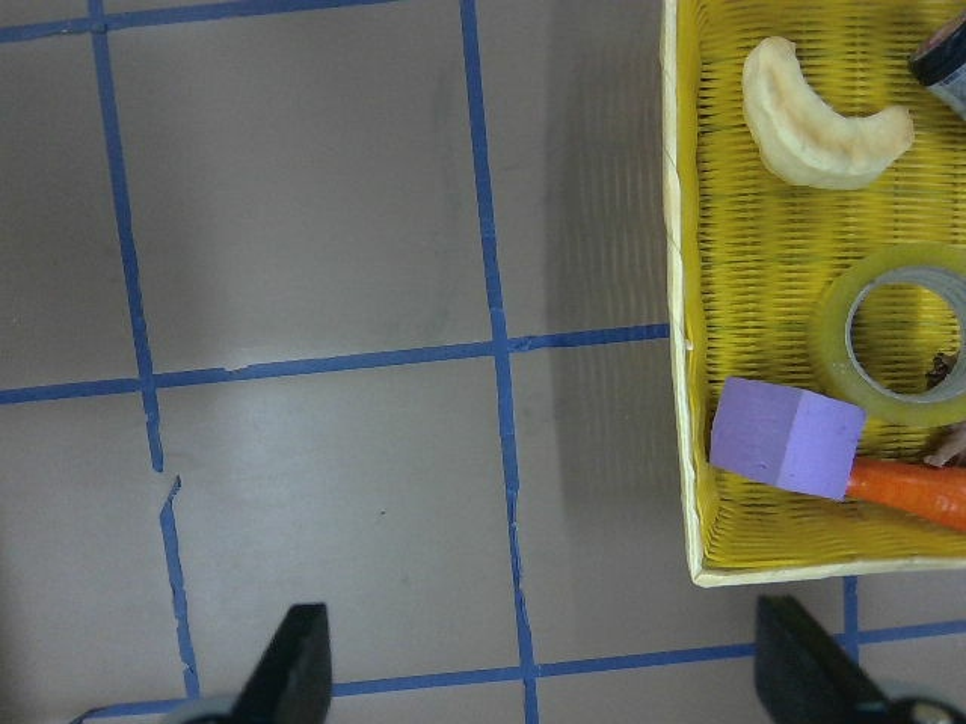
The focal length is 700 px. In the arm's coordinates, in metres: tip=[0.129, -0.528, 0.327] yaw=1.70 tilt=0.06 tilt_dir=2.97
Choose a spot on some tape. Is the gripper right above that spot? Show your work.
Tape: at (933, 267)
Going straight down, the gripper lands at: (499, 424)
Error right in the image ≈ 0.261 m
Error up in the image ≈ 0.097 m
Image right, in the arm's axes = (cos(yaw), sin(yaw)) = (cos(1.70), sin(1.70)) = (-0.129, 0.992)
Image up, in the arm's axes = (-sin(yaw), cos(yaw)) = (-0.992, -0.129)
Move = error right × image right + error up × image up = 0.261 × (-0.129, 0.992) + 0.097 × (-0.992, -0.129) = (-0.130, 0.246) m
New position = tip + move = (0.129, -0.528) + (-0.130, 0.246) = (-0.001, -0.282) m
Length of the move = √((-0.130)² + 0.246²) = 0.278 m
Lined up (within 0.02 m)? 0.278 ≥ 0.02, so no
